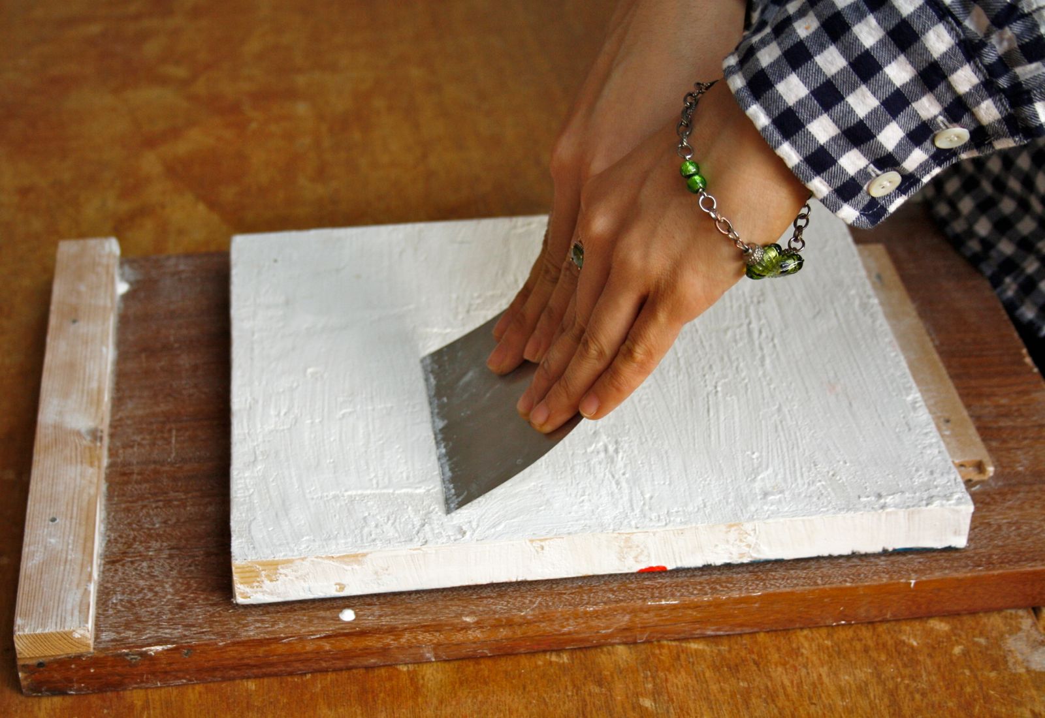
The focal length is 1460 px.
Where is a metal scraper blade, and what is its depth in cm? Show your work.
Pixel: (480, 418)
Opposite edges: (465, 335), (492, 487)
Size in the image = sqrt((492 - 465)^2 + (487 - 335)^2) = 154 px
Physical size ≈ 7.1 cm
Depth = focal length * physical size / size in the image = 1460 * 7.1 / 154 = 67.3 cm
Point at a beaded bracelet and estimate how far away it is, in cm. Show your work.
Pixel: (708, 205)
Opposite edges: (679, 120), (784, 275)
Size in the image = sqrt((784 - 679)^2 + (275 - 120)^2) = 187 px
Physical size ≈ 7.3 cm
Depth = focal length * physical size / size in the image = 1460 * 7.3 / 187 = 57.0 cm
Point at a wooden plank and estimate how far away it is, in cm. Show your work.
Pixel: (68, 455)
Opposite edges: (49, 655), (90, 239)
Size in the image = sqrt((90 - 49)^2 + (655 - 239)^2) = 418 px
Physical size ≈ 19.5 cm
Depth = focal length * physical size / size in the image = 1460 * 19.5 / 418 = 68.1 cm
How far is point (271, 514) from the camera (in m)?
0.639
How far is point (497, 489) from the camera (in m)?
0.649
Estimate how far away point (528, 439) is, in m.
0.649
